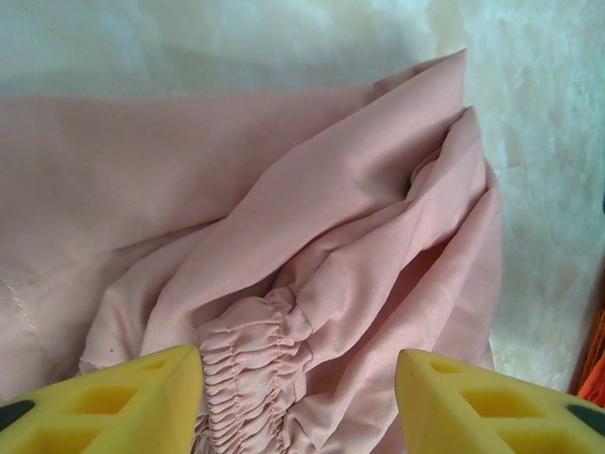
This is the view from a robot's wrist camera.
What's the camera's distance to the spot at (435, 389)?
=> 0.070 meters
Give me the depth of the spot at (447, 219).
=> 0.178 meters
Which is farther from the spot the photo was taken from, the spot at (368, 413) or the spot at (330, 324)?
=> the spot at (368, 413)
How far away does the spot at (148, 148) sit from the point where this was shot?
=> 0.146 meters
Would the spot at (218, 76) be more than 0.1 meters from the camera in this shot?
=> yes
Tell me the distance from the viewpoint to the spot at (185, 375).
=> 0.081 meters
